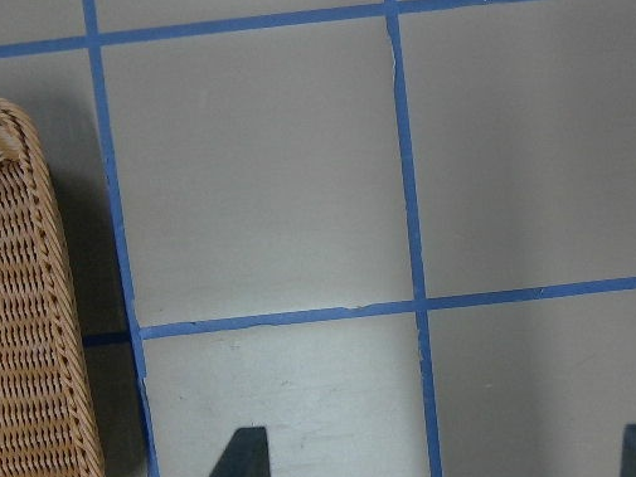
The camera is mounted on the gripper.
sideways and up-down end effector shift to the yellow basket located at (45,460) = 30.5 cm to the left / 15.5 cm down
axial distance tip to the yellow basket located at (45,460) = 28.2 cm
